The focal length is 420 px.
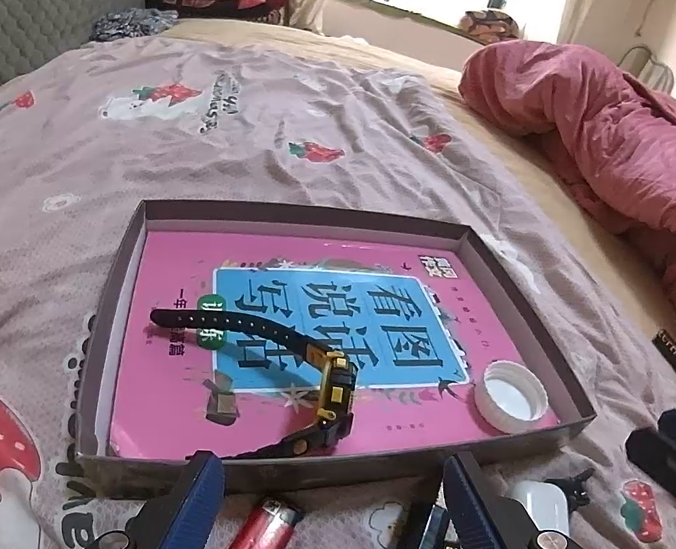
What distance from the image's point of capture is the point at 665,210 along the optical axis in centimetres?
49.7

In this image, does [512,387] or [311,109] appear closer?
[512,387]

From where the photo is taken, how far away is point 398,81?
2.849ft

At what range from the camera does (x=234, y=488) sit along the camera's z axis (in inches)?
6.97

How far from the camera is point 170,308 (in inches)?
10.48

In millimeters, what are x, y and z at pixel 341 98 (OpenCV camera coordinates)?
(5, -308, 684)

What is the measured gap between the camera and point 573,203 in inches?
29.51

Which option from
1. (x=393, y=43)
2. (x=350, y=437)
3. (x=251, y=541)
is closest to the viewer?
(x=251, y=541)

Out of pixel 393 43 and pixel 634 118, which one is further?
pixel 393 43

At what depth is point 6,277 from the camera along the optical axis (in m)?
0.238

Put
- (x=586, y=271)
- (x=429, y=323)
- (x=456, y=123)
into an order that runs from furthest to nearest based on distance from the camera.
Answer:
(x=456, y=123), (x=586, y=271), (x=429, y=323)

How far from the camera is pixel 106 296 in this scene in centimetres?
22.5

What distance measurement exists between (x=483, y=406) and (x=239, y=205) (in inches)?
9.54

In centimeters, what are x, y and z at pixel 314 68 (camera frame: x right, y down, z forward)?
(-4.9, -44.7, 82.4)

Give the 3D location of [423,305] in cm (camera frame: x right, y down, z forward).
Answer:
(6.9, 2.4, 33.1)

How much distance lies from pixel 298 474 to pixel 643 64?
3.925 meters

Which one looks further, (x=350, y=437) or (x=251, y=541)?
(x=350, y=437)

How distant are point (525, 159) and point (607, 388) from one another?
65.8cm

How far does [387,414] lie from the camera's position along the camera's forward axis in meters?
0.238

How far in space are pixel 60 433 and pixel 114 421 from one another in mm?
34

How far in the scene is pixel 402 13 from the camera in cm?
252.1

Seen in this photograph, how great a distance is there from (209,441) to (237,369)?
0.052 metres

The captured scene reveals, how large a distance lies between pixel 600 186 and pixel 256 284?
71.5 centimetres
